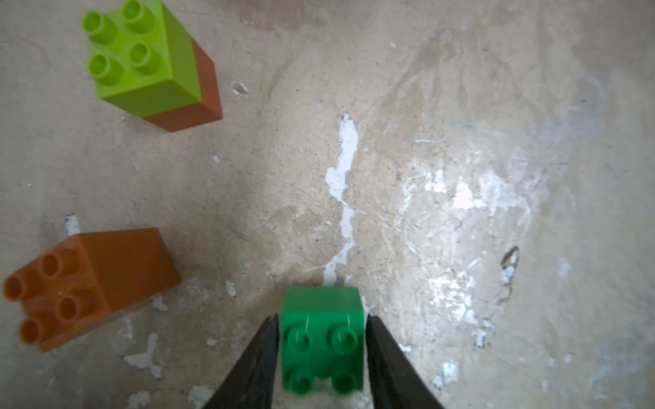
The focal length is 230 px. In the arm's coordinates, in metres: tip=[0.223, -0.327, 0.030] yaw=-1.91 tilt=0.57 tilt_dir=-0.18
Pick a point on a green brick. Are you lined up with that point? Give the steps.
Green brick: at (322, 339)
Going straight down, the gripper lands at: (325, 330)
Gap right in the image ~ 0.000 m
Gap up in the image ~ 0.001 m
Image right, in the arm's axes = (cos(yaw), sin(yaw)) = (cos(-1.91), sin(-1.91)) = (-0.333, -0.943)
Image up, in the arm's axes = (-sin(yaw), cos(yaw)) = (0.943, -0.333)
Move = gap right * image right + gap up * image up = 0.000 * (-0.333, -0.943) + 0.001 * (0.943, -0.333) = (0.001, 0.000) m
New position = tip + move = (0.223, -0.327) + (0.001, 0.000) = (0.224, -0.327) m
Length of the move = sqrt(0.001**2 + 0.000**2) = 0.001 m
Lined up (within 0.02 m)? 0.001 < 0.02, so yes
